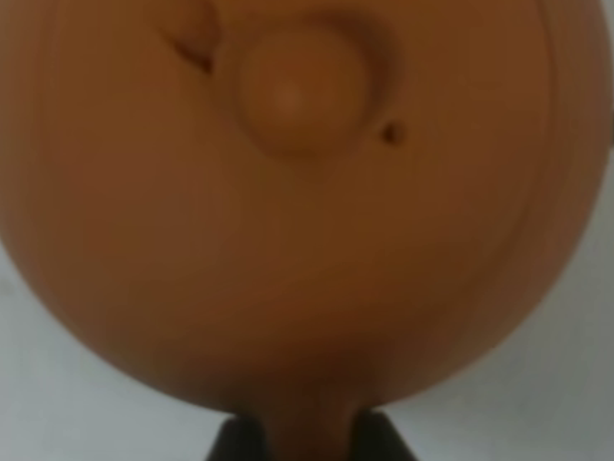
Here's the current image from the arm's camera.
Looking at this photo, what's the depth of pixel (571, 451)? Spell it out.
seventeen centimetres

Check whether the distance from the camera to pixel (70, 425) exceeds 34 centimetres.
no

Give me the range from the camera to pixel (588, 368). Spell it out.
seventeen centimetres

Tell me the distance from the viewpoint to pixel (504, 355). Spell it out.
seventeen centimetres

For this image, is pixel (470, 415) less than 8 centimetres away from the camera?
no

